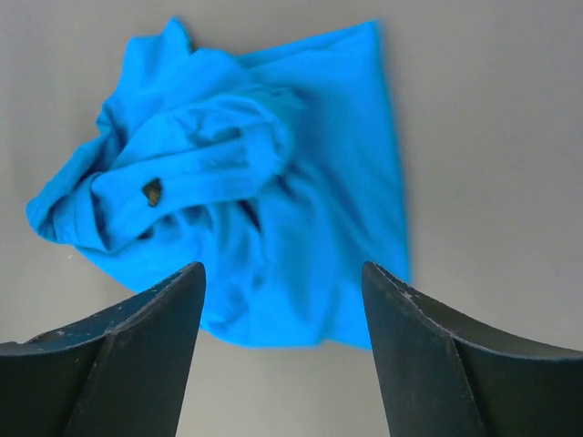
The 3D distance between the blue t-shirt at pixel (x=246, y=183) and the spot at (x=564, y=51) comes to 18.9 centimeters.
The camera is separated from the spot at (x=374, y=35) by 21.6 centimeters.
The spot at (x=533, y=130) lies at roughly 19.7 centimeters from the camera.
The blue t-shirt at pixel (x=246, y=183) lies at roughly 22.2 centimeters from the camera.
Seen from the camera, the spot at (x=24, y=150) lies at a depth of 35.4 centimeters.
